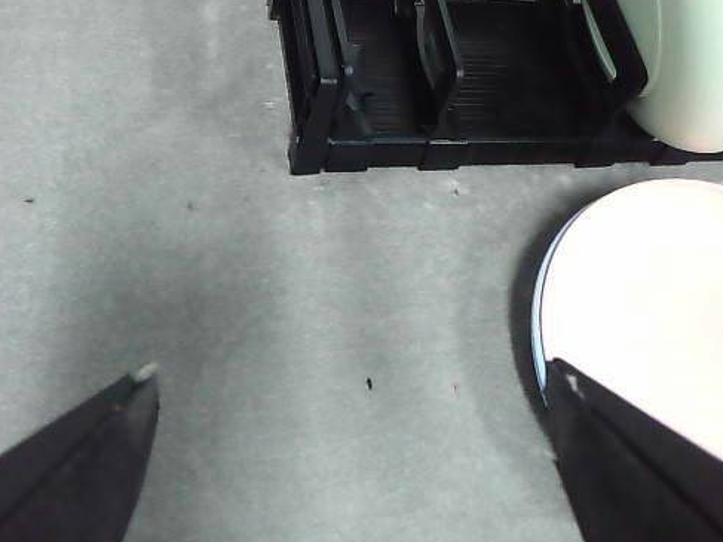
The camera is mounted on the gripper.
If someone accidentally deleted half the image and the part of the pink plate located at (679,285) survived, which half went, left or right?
Left
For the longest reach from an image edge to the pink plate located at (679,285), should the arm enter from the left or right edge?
Left
